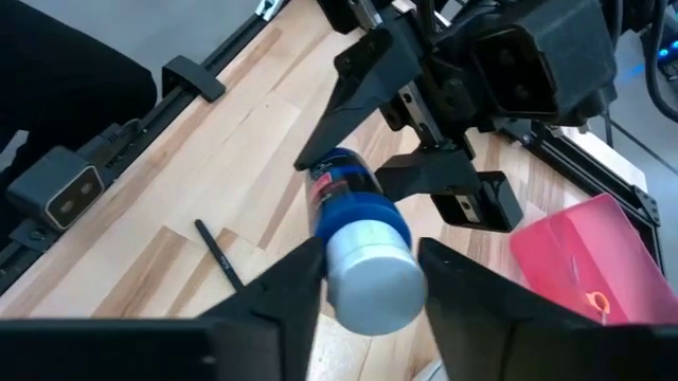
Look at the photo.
1. width of the white cap in cm?
2.5 centimetres
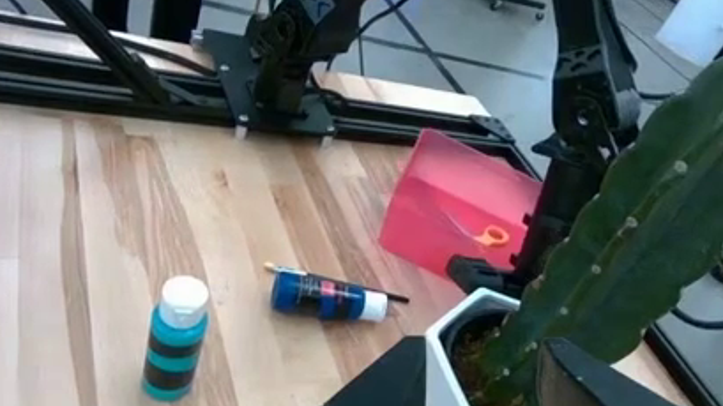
2. width of the paint bottle at pixel (179, 320) in cm?
3.1 centimetres
